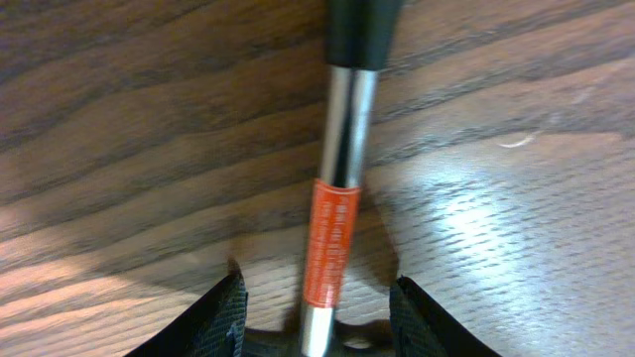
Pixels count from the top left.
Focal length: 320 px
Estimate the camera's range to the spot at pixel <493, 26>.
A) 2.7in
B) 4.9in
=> A
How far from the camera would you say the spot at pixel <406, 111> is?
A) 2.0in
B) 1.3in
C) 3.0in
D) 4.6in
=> C
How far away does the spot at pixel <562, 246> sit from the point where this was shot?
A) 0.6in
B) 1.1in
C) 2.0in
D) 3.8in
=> D
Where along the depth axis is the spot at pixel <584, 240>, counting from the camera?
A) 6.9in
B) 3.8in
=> B
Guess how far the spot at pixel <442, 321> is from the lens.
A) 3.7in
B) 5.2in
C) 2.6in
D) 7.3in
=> C
